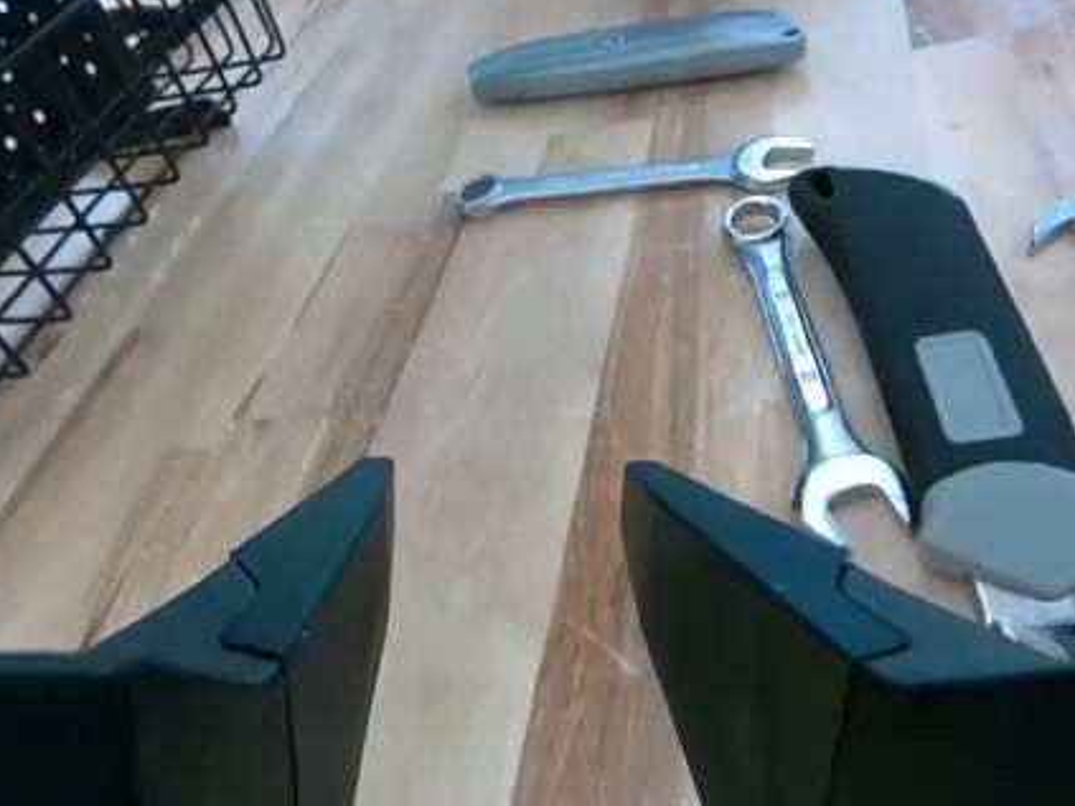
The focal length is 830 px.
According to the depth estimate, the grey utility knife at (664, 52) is 32.6 cm from the camera.
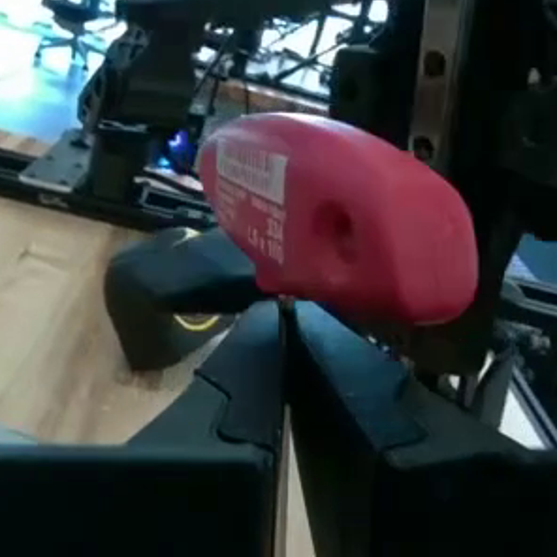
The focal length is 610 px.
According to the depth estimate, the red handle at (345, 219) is 8.6 cm from the camera.
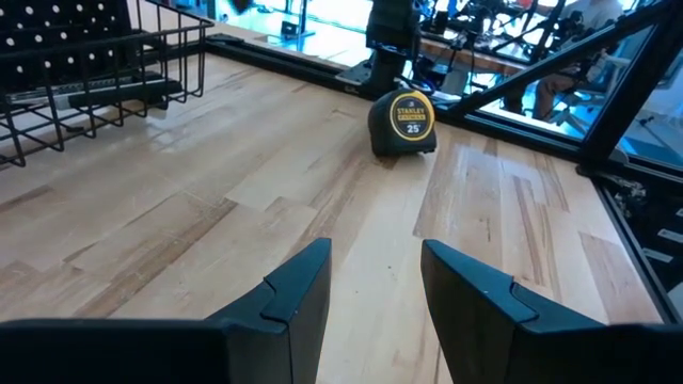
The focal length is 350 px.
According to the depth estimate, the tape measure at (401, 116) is 42.6 cm from the camera.
